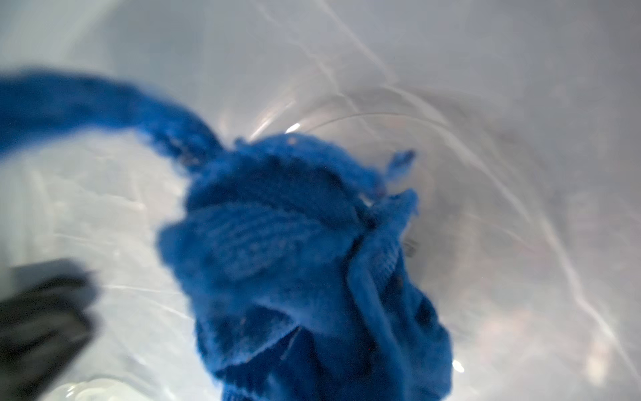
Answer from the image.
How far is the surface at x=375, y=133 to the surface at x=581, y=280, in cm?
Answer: 10.8
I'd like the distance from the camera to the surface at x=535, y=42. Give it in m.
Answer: 0.082
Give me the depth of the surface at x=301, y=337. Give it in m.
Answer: 0.068
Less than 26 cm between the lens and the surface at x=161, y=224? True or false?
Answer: True.
